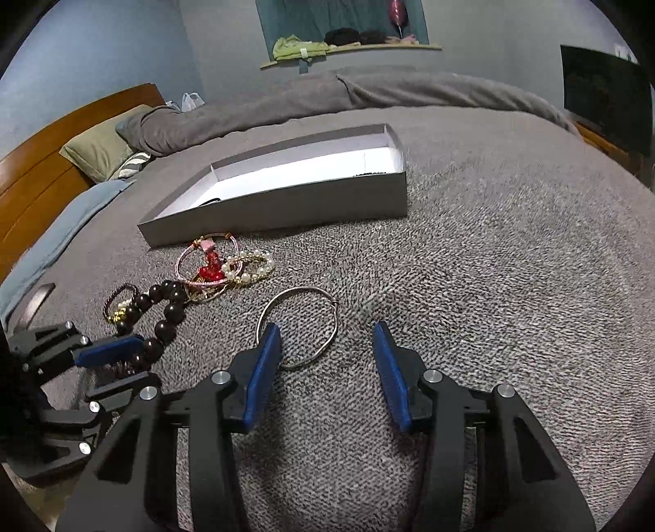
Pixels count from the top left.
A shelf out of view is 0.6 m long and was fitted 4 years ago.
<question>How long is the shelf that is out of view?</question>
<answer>0.6 m</answer>
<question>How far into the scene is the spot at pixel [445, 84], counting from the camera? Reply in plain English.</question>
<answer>The spot at pixel [445, 84] sits about 534 mm away.</answer>
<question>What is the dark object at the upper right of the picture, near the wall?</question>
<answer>It is a flat black screen, like a TV or monitor.</answer>
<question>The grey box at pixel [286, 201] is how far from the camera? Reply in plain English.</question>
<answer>Roughly 189 mm from the viewpoint.</answer>
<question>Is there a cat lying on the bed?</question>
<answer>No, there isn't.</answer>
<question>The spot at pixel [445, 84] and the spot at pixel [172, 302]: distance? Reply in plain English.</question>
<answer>My estimate is 829 mm.</answer>
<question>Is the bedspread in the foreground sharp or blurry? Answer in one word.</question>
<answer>Sharp</answer>
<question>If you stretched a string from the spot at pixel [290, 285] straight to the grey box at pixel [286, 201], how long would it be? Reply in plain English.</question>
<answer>About 71 mm apart.</answer>
